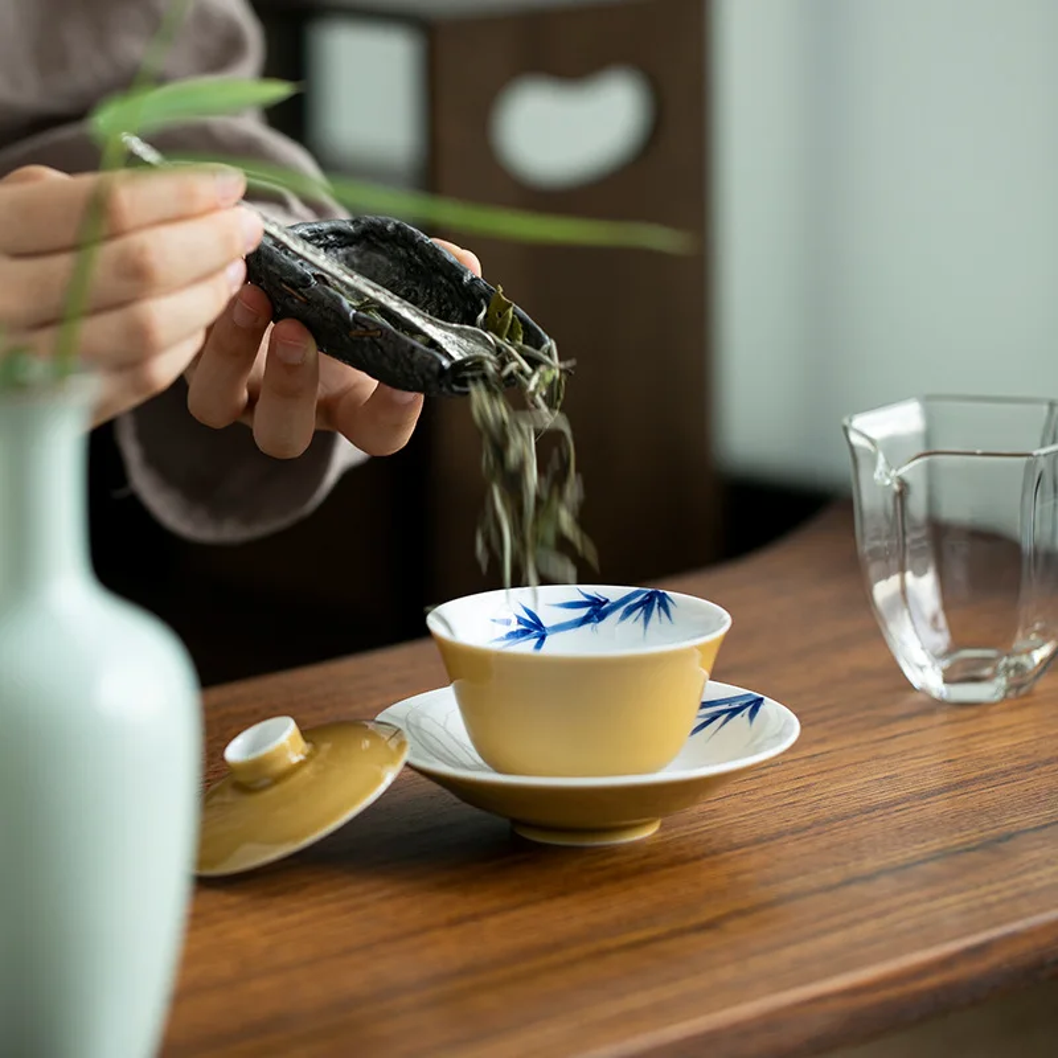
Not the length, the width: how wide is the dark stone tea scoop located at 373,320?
2.0 inches
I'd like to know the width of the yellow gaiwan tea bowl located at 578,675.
3.2 inches
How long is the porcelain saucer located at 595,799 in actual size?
4.8 inches
